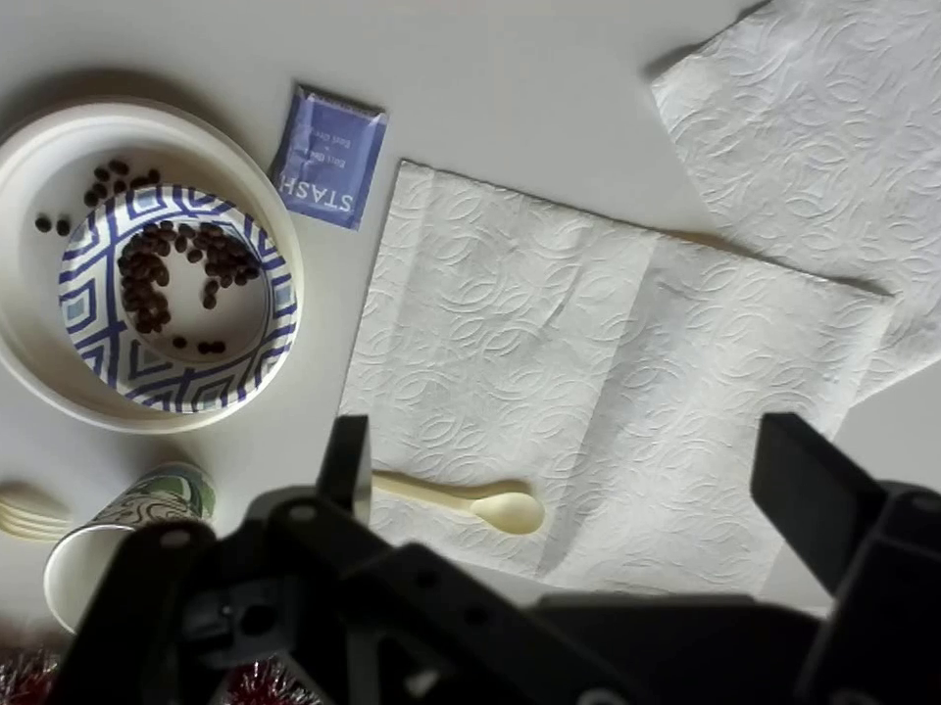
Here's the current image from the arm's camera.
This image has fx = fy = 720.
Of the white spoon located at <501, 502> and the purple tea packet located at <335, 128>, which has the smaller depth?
The purple tea packet.

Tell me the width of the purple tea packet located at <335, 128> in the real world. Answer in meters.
0.061 meters.

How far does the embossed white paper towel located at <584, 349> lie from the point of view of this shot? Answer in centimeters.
50.4 centimeters.

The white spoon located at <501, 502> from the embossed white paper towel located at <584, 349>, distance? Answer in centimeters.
13.1 centimeters.

